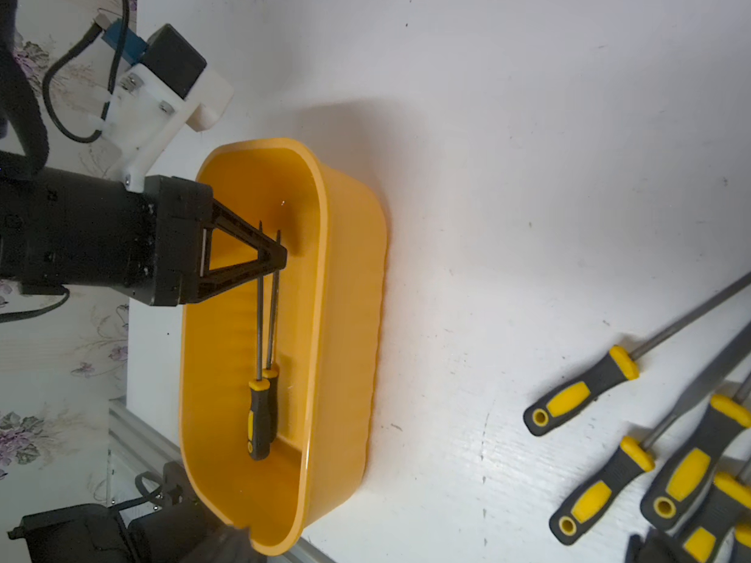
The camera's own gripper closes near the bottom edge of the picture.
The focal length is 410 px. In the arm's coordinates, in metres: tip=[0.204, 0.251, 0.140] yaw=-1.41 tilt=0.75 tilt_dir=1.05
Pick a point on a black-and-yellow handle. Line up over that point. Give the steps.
Black-and-yellow handle: at (617, 369)
Spot straight below the gripper: (592, 420)
Offset right in the picture ~ 0.014 m
Offset up in the picture ~ 0.027 m
Picture right, in the arm's axes = (cos(yaw), sin(yaw)) = (cos(-1.41), sin(-1.41)) = (0.160, -0.987)
Picture up, in the arm's axes = (-sin(yaw), cos(yaw)) = (0.987, 0.160)
Move = offset right * picture right + offset up * picture up = 0.014 * (0.160, -0.987) + 0.027 * (0.987, 0.160) = (0.029, -0.009) m
Goal = tip + move = (0.204, 0.251) + (0.029, -0.009) = (0.233, 0.242) m
Distance to move = sqrt(0.029**2 + (-0.009)**2) = 0.030 m
Lined up already (within 0.02 m)? 0.030 >= 0.02, so no
